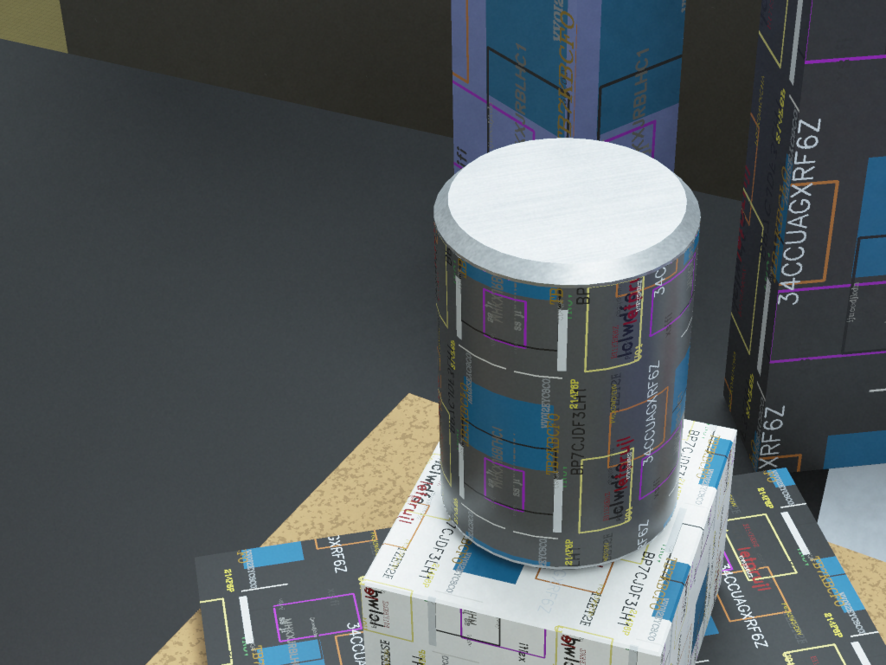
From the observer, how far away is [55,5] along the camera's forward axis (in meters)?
3.31

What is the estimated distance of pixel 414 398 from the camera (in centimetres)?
71.4

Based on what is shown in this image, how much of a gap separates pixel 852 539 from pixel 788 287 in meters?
0.11

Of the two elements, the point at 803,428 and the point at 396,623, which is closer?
the point at 396,623

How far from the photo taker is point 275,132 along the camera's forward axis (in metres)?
1.03

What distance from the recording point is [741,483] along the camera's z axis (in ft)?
2.13

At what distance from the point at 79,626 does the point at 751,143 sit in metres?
0.34

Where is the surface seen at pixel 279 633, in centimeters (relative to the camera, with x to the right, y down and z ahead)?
(-5.6, 10.4, 59.2)

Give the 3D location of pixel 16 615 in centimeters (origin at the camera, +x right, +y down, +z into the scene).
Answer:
(-17.6, 11.6, 70.6)

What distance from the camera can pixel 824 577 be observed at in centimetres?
60.8

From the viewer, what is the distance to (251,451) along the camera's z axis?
788 millimetres

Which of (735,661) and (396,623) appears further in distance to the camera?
(735,661)

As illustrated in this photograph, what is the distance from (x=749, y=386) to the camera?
0.76m

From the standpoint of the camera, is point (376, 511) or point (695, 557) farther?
point (376, 511)

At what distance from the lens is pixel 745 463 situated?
77.4cm

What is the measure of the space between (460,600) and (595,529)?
1.77 inches

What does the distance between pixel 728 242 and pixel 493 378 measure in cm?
47.3
